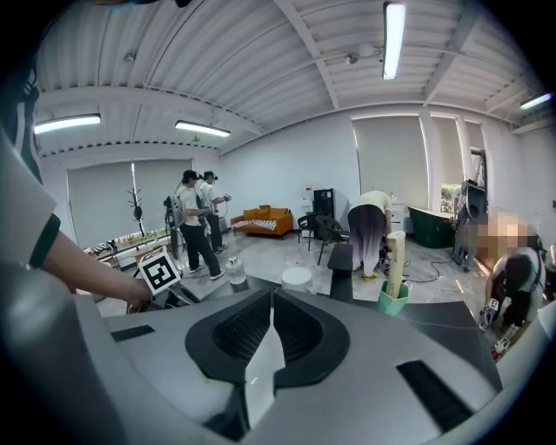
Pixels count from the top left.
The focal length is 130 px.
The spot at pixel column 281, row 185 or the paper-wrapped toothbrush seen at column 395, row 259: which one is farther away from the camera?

the spot at pixel column 281, row 185

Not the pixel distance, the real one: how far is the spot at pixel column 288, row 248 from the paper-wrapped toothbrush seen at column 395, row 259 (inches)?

89.6 inches

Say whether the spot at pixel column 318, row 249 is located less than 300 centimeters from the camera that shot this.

yes

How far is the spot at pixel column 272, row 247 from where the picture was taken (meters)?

2.555 meters

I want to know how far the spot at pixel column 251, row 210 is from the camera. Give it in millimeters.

3564 millimeters

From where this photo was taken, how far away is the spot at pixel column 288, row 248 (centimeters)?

245.4 centimeters

